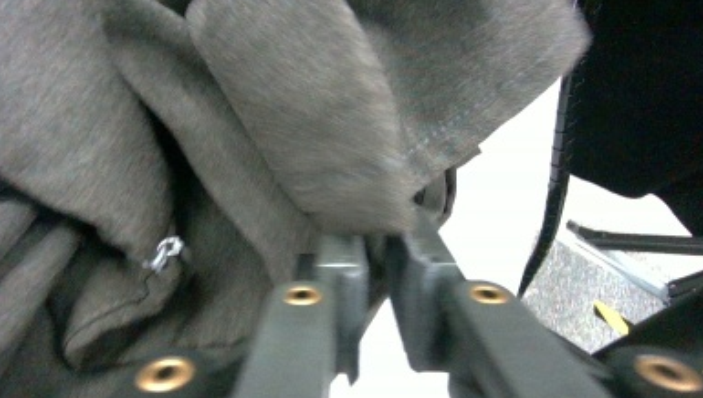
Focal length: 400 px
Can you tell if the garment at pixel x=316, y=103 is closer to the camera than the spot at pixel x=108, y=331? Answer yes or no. Yes.
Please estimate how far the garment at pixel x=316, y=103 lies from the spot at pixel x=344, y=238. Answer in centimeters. About 3 centimeters, straight-line.
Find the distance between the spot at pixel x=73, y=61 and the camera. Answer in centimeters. Depth: 12 centimeters.
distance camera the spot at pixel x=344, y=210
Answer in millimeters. Approximately 102 millimeters.
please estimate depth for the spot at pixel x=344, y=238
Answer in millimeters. Around 99 millimeters.
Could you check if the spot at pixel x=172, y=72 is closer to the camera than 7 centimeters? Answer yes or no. No.
